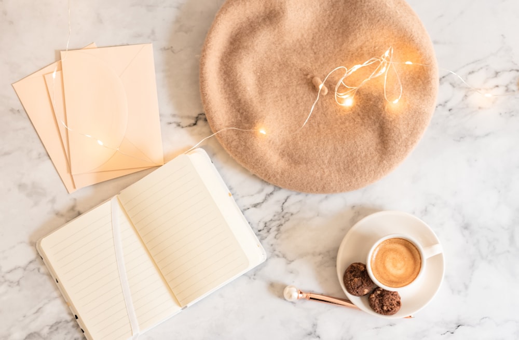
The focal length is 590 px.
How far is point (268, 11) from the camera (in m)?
0.629
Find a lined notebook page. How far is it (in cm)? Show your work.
Pixel: (184, 229)
Edge pixels: (152, 172), (215, 287)
Apparent size = sqrt((215 - 152)^2 + (287 - 172)^2) = 131 px
Physical size: about 14.0 cm
Distance from the camera = focal length * physical size / apparent size = 590 * 14.0 / 131 = 63.1 cm
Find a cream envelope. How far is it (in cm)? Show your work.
Pixel: (51, 129)
Edge pixels: (26, 77), (88, 185)
Apparent size = sqrt((88 - 26)^2 + (185 - 77)^2) = 125 px
Physical size: about 13.9 cm
Distance from the camera = focal length * physical size / apparent size = 590 * 13.9 / 125 = 65.6 cm
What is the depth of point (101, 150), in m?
0.655
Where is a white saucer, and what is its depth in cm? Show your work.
Pixel: (382, 229)
Edge pixels: (355, 224), (433, 296)
Apparent size = sqrt((433 - 355)^2 + (296 - 224)^2) = 106 px
Physical size: about 11.4 cm
Distance from the camera = focal length * physical size / apparent size = 590 * 11.4 / 106 = 63.5 cm
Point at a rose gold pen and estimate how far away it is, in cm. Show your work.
Pixel: (320, 298)
Edge pixels: (283, 291), (413, 316)
Apparent size = sqrt((413 - 283)^2 + (316 - 291)^2) = 132 px
Physical size: about 14.6 cm
Distance from the camera = focal length * physical size / apparent size = 590 * 14.6 / 132 = 65.3 cm
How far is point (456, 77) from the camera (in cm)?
66.1
